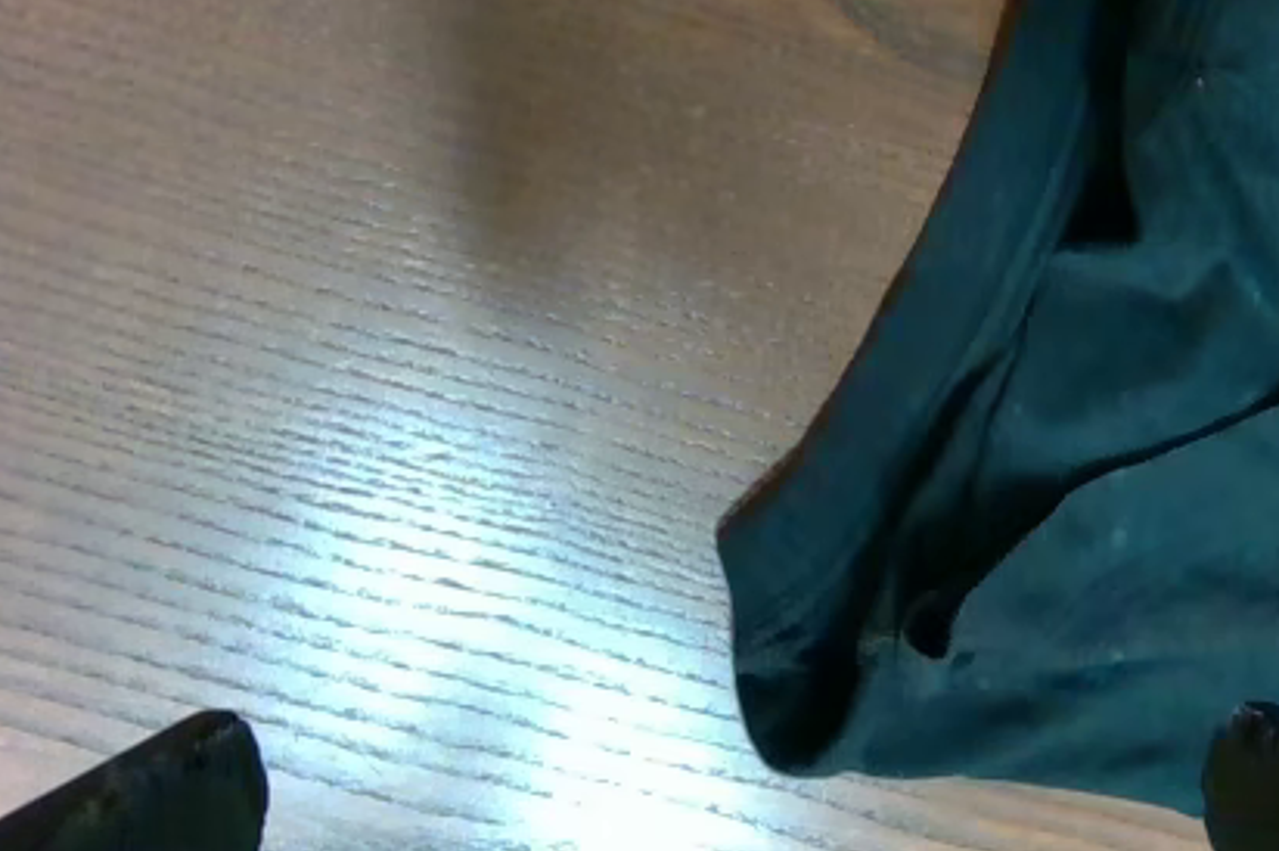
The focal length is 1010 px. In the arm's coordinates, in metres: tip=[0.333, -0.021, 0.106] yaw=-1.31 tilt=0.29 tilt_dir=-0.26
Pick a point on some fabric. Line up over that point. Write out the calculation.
Fabric: pixel (1243, 448)
Where the gripper would land: (649, 455)
Gap right in the image ≈ 0.133 m
Gap up in the image ≈ -0.001 m
Image right, in the arm's axes = (cos(yaw), sin(yaw)) = (cos(-1.31), sin(-1.31)) = (0.258, -0.966)
Image up, in the arm's axes = (-sin(yaw), cos(yaw)) = (0.966, 0.258)
Move = gap right × image right + gap up × image up = 0.133 × (0.258, -0.966) + (-0.001) × (0.966, 0.258) = (0.033, -0.129) m
New position = tip + move = (0.333, -0.021) + (0.033, -0.129) = (0.366, -0.150) m
Length of the move = √(0.033² + (-0.129)²) = 0.133 m
Lined up to begin with (within 0.02 m)? 0.133 ≥ 0.02, so no
